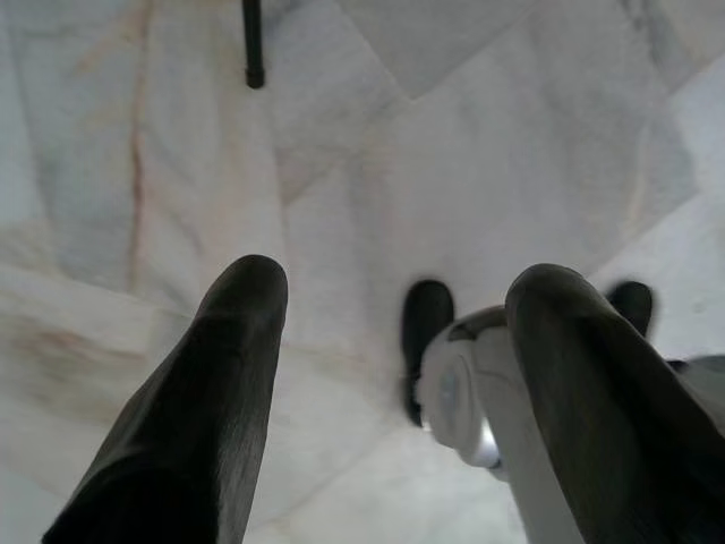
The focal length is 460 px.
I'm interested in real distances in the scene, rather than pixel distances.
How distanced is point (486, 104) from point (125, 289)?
21.21 inches

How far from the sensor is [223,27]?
58.8 centimetres

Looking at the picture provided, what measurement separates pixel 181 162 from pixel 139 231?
10.8cm

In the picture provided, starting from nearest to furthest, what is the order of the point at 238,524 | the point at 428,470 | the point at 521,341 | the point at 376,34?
the point at 238,524
the point at 521,341
the point at 376,34
the point at 428,470

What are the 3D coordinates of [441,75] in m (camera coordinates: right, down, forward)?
(0.098, -0.257, 0.601)

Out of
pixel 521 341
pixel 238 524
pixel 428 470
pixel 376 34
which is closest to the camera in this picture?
pixel 238 524

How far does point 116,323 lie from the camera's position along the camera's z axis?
0.627 meters

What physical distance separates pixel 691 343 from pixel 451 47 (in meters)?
0.517

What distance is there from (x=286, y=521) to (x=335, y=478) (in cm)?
9.6

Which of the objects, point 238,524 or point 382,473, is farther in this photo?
point 382,473

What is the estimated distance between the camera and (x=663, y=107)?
0.608m

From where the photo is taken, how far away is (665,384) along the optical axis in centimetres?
6.2

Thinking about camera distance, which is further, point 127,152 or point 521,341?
point 127,152

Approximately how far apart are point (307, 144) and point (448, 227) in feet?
0.704

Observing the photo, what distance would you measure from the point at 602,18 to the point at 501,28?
5.18 inches

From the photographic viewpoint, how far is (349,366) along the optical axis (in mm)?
635

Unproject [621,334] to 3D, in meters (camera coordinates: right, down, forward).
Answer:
(0.039, 0.009, 0.071)

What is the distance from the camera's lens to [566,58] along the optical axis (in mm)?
601

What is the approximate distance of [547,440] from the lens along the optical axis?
0.085 meters

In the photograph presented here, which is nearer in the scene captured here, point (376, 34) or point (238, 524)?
point (238, 524)

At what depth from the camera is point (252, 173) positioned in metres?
0.610

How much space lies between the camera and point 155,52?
0.590 meters

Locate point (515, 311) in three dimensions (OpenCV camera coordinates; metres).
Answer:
(0.033, 0.008, 0.101)
